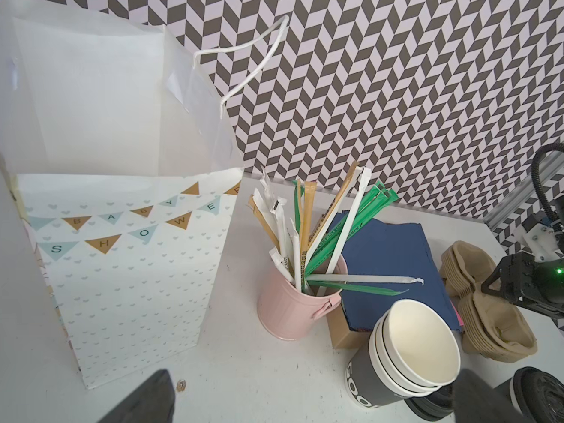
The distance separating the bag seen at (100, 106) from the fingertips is 0.336 metres.
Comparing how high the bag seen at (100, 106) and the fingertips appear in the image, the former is higher.
